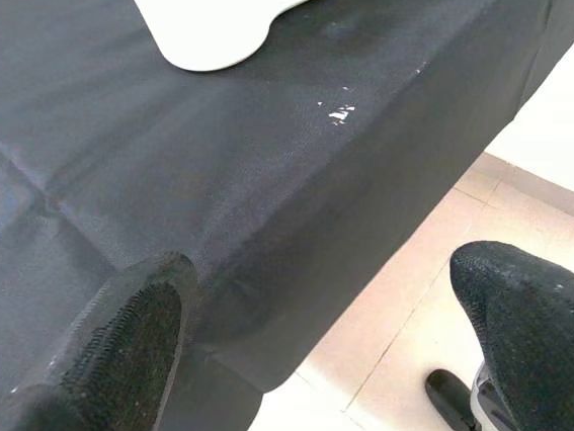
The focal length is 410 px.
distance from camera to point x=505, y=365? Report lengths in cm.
About 7.8 centimeters from the camera.
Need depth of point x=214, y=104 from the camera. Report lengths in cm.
I'd estimate 20.1 centimeters.
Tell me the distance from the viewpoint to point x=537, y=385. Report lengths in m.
It's roughly 0.069 meters from the lens.
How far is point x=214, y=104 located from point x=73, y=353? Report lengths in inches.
Straight line: 6.2 inches.
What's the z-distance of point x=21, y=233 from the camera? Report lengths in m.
0.180 meters.
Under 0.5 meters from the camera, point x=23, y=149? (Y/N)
Y
